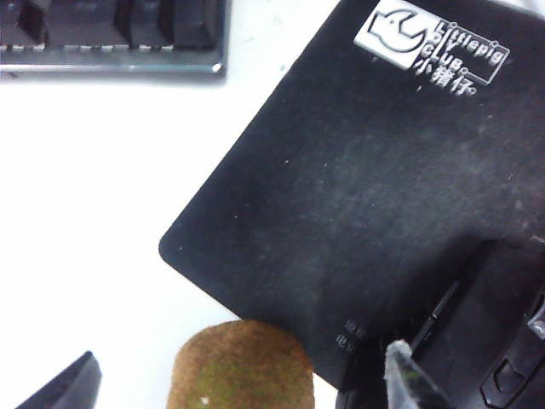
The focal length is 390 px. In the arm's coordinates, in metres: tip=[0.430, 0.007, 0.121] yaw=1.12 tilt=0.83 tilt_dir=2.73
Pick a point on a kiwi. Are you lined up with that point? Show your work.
Kiwi: at (240, 365)
Where the gripper would land if lowered straight down: (258, 341)
Error right in the picture ≈ -0.005 m
Error up in the picture ≈ -0.008 m
Picture right, in the arm's axes = (cos(yaw), sin(yaw)) = (cos(1.12), sin(1.12)) = (0.436, 0.900)
Picture up, in the arm's axes = (-sin(yaw), cos(yaw)) = (-0.900, 0.436)
Move = error right * picture right + error up * picture up = -0.005 * (0.436, 0.900) + (-0.008) * (-0.900, 0.436) = (0.005, -0.008) m
Target = tip + move = (0.430, 0.007) + (0.005, -0.008) = (0.435, -0.001) m
Length of the move = sqrt(0.005^2 + (-0.008)^2) = 0.009 m
Lined up (within 0.02 m)? 0.009 < 0.02, so yes
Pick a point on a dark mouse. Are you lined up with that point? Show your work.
Dark mouse: at (486, 341)
Where the gripper would land if lowered straight down: (258, 341)
Error right in the picture ≈ 0.085 m
Error up in the picture ≈ 0.002 m
Picture right, in the arm's axes = (cos(yaw), sin(yaw)) = (cos(1.12), sin(1.12)) = (0.436, 0.900)
Picture up, in the arm's axes = (-sin(yaw), cos(yaw)) = (-0.900, 0.436)
Move = error right * picture right + error up * picture up = 0.085 * (0.436, 0.900) + 0.002 * (-0.900, 0.436) = (0.035, 0.077) m
Target = tip + move = (0.430, 0.007) + (0.035, 0.077) = (0.465, 0.084) m
Length of the move = sqrt(0.035^2 + 0.077^2) = 0.085 m
Lined up (within 0.02 m)? 0.085 >= 0.02, so no
